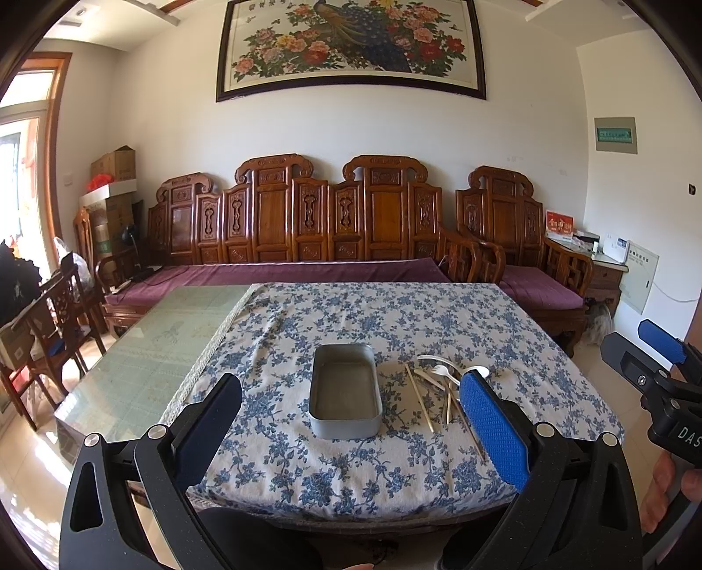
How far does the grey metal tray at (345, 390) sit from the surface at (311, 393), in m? 0.097m.
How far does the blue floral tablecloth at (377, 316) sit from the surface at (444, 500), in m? 0.556m.
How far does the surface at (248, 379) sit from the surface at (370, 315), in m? 0.398m.
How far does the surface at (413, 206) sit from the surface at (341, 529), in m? 1.604m.
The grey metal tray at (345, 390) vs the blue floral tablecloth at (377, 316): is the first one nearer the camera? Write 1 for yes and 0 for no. 1
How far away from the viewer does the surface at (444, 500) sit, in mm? 302mm.
